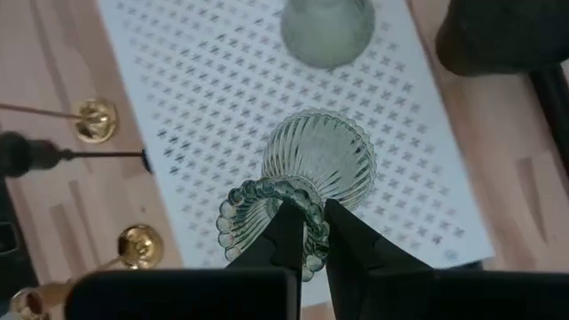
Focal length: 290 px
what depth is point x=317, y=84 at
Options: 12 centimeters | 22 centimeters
22 centimeters
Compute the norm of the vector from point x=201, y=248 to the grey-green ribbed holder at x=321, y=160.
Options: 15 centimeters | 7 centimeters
15 centimeters
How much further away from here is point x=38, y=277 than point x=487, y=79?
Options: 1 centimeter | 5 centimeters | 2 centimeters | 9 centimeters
9 centimeters
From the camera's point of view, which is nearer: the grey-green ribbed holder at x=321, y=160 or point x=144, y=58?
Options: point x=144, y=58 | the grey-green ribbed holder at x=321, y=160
the grey-green ribbed holder at x=321, y=160
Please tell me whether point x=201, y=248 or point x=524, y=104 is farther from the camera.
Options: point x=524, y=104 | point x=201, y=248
point x=524, y=104
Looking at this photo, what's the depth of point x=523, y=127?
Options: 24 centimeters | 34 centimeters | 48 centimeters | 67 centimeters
34 centimeters
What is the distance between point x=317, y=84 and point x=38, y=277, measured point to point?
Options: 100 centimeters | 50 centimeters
50 centimeters
